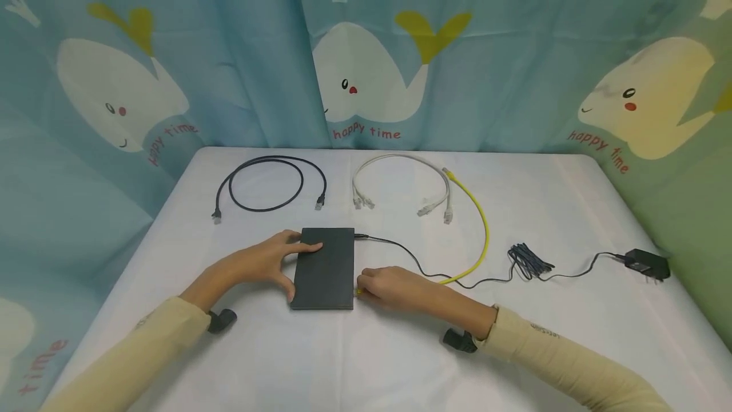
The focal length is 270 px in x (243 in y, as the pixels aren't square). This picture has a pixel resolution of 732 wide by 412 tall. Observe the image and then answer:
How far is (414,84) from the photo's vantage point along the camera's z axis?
0.52m

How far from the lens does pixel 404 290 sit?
37.2 cm

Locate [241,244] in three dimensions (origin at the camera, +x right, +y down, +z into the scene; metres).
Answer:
(-0.239, 0.084, 0.517)

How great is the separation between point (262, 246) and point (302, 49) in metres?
0.36

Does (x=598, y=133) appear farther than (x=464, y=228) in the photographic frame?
Yes

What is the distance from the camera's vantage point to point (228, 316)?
0.41 metres

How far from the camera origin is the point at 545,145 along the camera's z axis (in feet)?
2.24

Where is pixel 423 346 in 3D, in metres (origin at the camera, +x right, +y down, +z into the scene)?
(0.086, 0.240, 0.411)

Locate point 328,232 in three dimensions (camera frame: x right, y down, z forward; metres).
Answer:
(-0.071, 0.056, 0.499)

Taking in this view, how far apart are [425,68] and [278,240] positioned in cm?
42.3

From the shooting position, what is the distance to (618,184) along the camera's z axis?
0.61 meters

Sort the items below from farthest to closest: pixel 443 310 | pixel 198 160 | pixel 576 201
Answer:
pixel 198 160, pixel 576 201, pixel 443 310

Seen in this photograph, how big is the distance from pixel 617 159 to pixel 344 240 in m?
0.65

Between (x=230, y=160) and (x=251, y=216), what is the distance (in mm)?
198

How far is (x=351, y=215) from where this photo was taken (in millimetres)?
556

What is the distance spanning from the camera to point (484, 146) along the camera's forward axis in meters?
0.68

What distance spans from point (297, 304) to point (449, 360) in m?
0.25

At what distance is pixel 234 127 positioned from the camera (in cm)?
63.2

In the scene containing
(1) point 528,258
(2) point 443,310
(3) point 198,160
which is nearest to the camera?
(2) point 443,310

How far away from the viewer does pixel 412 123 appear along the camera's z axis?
0.60m

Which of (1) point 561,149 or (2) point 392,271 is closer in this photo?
(2) point 392,271

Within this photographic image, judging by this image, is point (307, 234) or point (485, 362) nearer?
point (485, 362)

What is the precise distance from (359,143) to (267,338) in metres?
0.50
